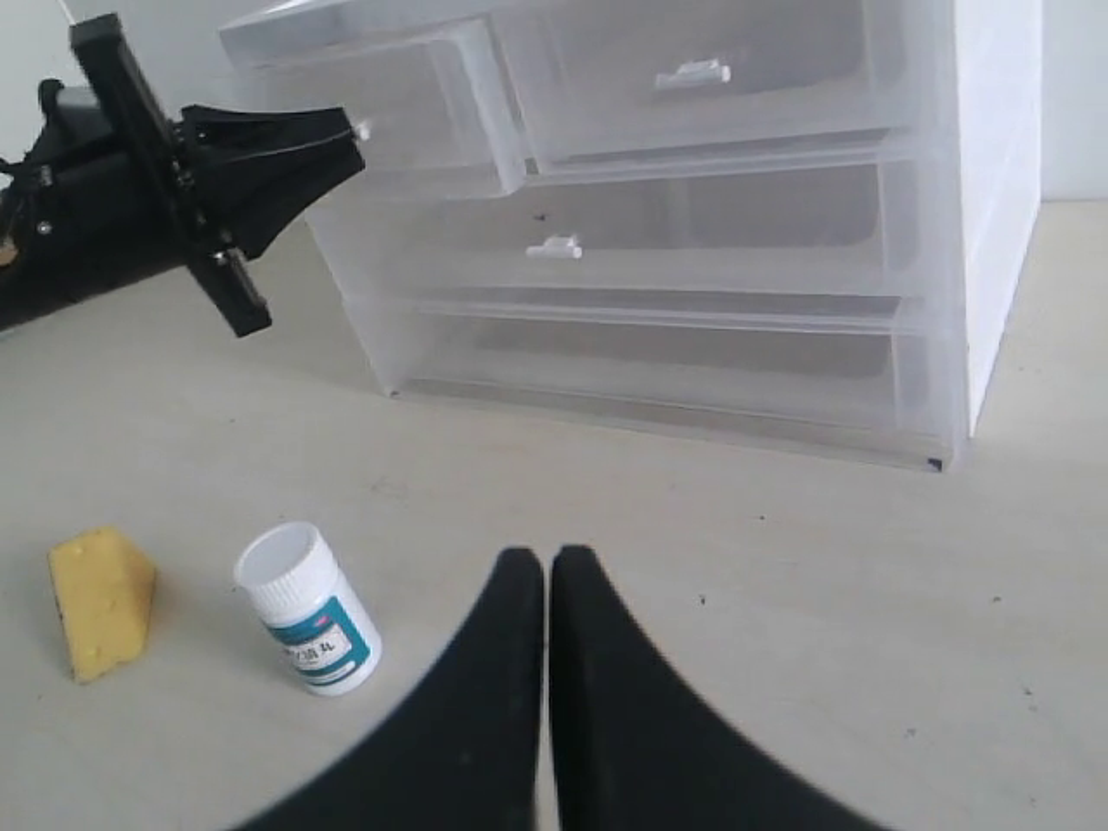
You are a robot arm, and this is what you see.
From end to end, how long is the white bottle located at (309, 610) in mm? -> roughly 76 mm
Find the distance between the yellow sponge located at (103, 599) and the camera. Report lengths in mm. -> roughly 433 mm
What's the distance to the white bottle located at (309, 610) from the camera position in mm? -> roughly 342 mm
